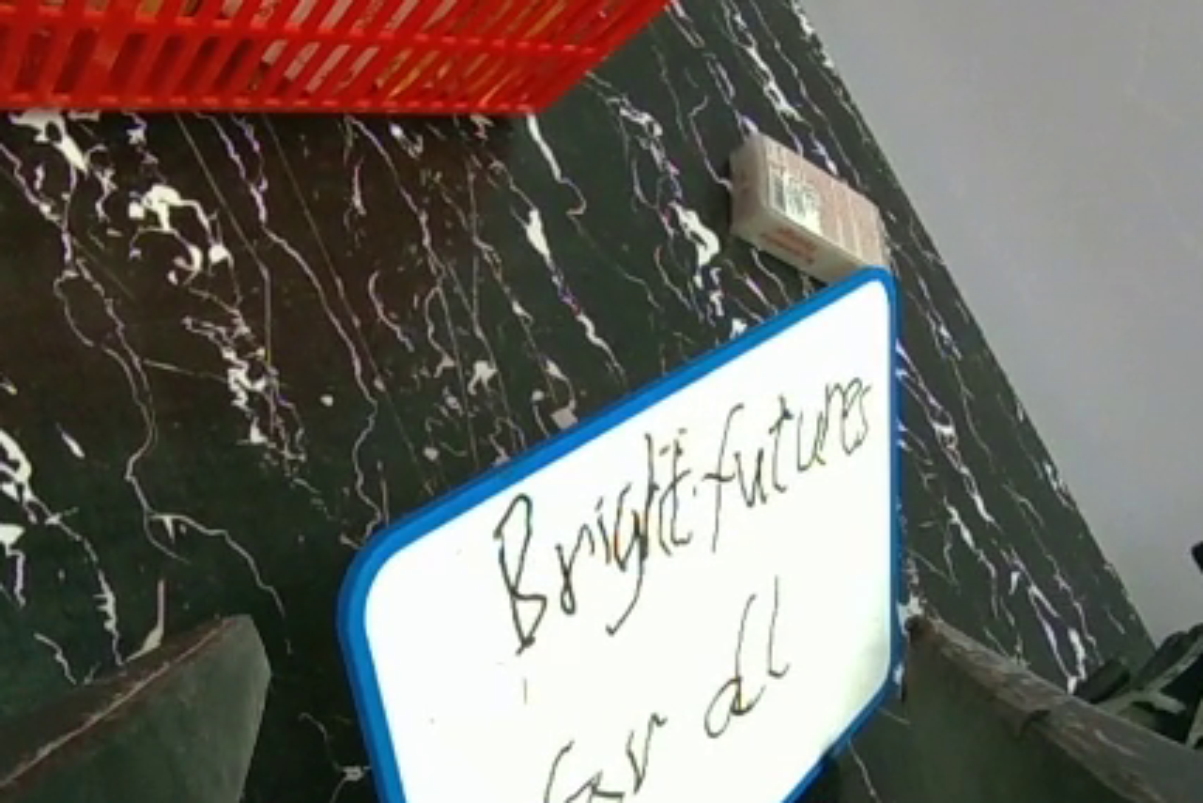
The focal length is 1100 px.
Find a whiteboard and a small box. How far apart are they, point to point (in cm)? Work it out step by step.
Whiteboard: at (615, 646), depth ≈ 34.9 cm
Small box: at (795, 209), depth ≈ 66.3 cm
Difference in the image plane ≈ 25.0 cm
Depth difference = 66.3 - 34.9 = 31.4 cm
Straight-line distance = √(difference in the image plane² + depth difference²) = √(25.0² + 31.4²) = 40.1 cm
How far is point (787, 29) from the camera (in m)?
0.820
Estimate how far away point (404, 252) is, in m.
0.502
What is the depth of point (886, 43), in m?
0.863
